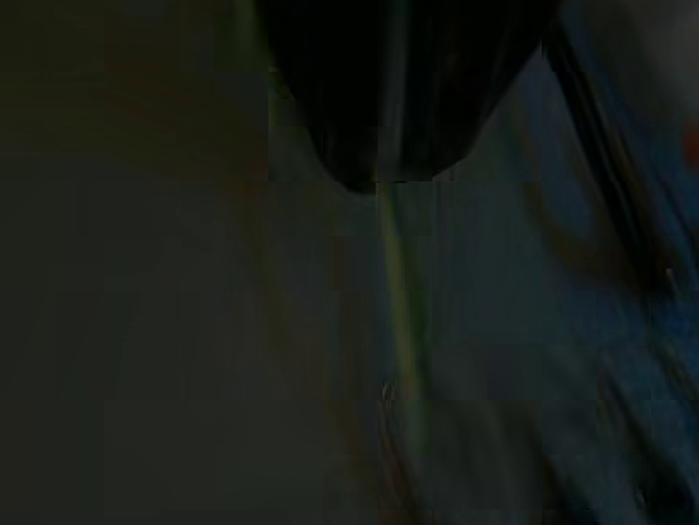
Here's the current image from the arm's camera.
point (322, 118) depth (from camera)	8 centimetres.
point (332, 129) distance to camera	8 centimetres.
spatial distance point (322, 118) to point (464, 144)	2 centimetres.
